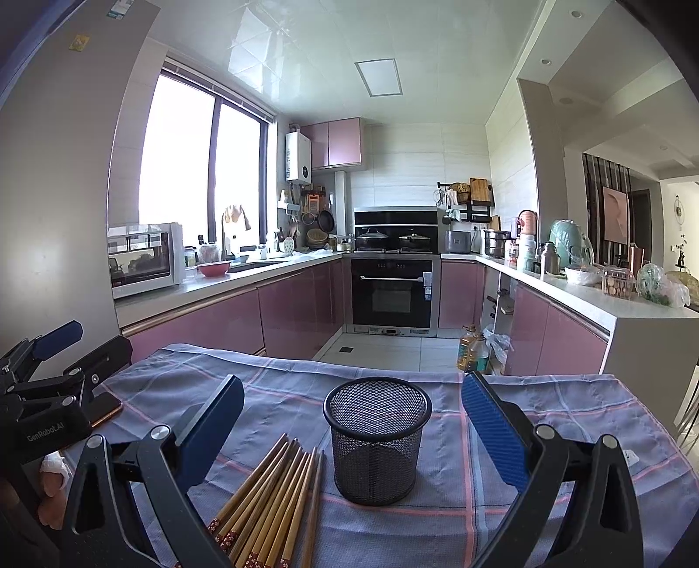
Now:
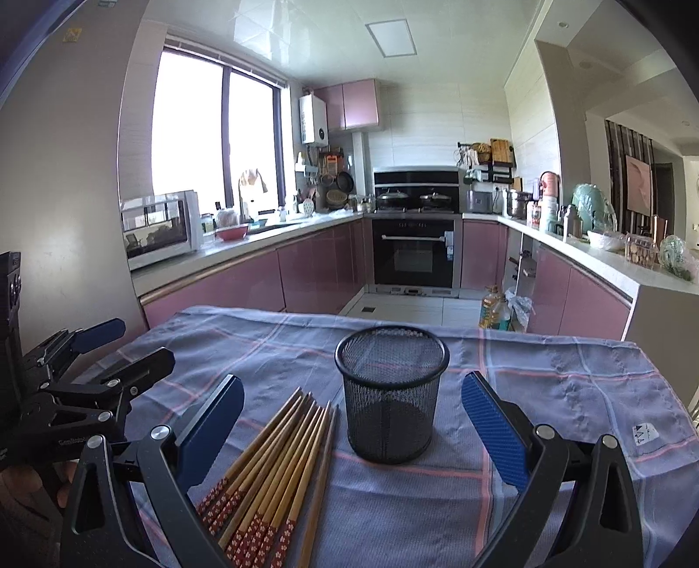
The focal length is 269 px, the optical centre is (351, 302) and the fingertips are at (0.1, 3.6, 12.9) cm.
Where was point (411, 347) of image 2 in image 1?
[395, 398]
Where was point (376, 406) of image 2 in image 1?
[364, 455]
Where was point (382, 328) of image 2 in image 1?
[367, 380]
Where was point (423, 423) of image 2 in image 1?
[408, 467]
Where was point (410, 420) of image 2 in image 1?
[395, 465]
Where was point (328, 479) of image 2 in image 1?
[318, 520]
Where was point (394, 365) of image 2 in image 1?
[379, 416]
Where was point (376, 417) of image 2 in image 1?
[364, 464]
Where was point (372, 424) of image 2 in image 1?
[360, 471]
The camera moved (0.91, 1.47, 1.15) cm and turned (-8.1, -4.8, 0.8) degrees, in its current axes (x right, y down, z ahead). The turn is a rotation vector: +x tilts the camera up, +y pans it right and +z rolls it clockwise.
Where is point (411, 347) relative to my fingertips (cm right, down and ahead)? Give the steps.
Match in image 1: (395, 398)
Lens distortion: too large to triangulate
Depth ≈ 22.8 cm
Right of the camera ≈ 5.3 cm
Down from the camera ≈ 3.9 cm
From the fingertips = (right, down, depth) − fingertips = (5.3, 3.9, 22.8) − (0.1, 3.6, 12.9) = (5.2, 0.3, 9.9) cm
Would the fingertips close on that exact spot? no
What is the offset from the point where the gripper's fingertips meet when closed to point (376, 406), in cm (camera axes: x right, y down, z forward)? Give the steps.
Match in image 1: (364, 455)
Lens distortion: large, but it has little effect on this depth
Corrected for the turn = (364, 455) rotated by (8.1, 4.8, -0.8) degrees = (387, 409)
Shift in x = 387 − 376 = 11 px
Pixels from centre = 387 − 351 = 36 px
Depth = (focal length × move right − pixels from centre × move ahead) / shift = (269 × 0.91 − 36 × 1.15) / 11 = (244.79 − 41.4) / 11 = 203.39 / 11 = 18.5 cm
Right of the camera ≈ 1.8 cm
Down from the camera ≈ 7.6 cm
From the fingertips = (right, down, depth) − fingertips = (1.8, 7.6, 18.5) − (0.1, 3.6, 12.9) = (1.7, 4.0, 5.6) cm
Would the fingertips close on that exact spot? no
